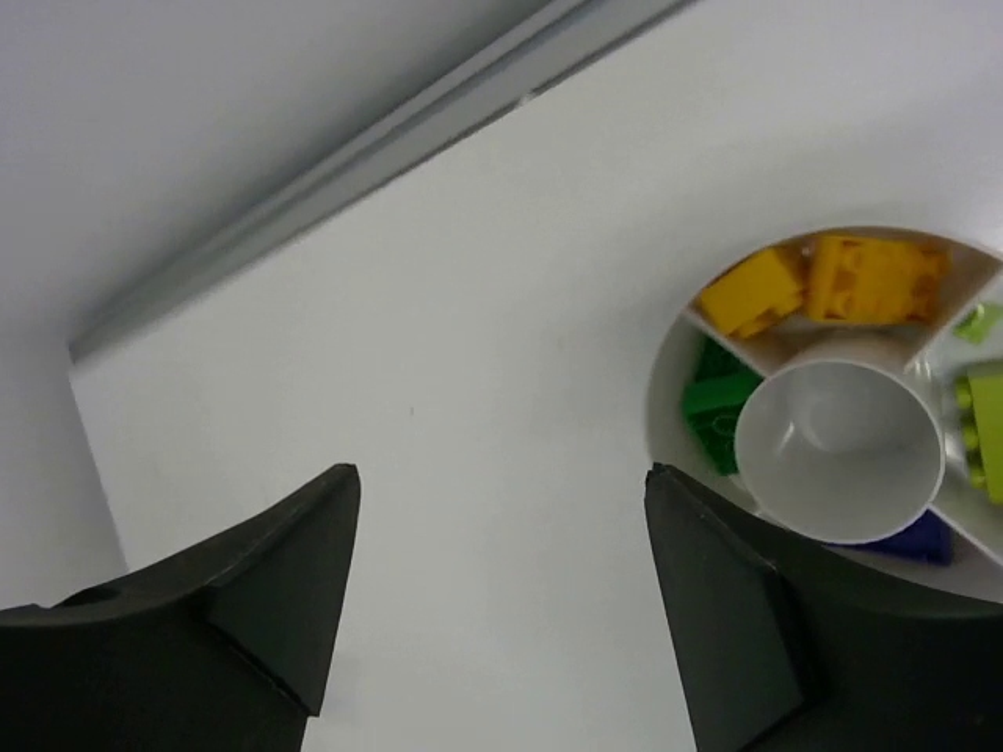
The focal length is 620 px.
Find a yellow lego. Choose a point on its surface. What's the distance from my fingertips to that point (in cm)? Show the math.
Where the fingertips would meet: pixel (501, 473), depth ≈ 14.9 cm
Yellow lego: pixel (865, 281), depth ≈ 22.3 cm
Ahead = object depth - fingertip depth = 22.3 - 14.9 = 7.4 cm
Right of the fingertips ≈ 13.2 cm
Down from the fingertips ≈ -5.9 cm
Straight-line distance = √(ahead² + right² + down²) = √(7.4² + 13.2² + (-5.9)²) = 16.2 cm
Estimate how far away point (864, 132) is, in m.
0.277
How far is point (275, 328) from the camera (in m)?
0.533
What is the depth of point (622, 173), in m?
0.341
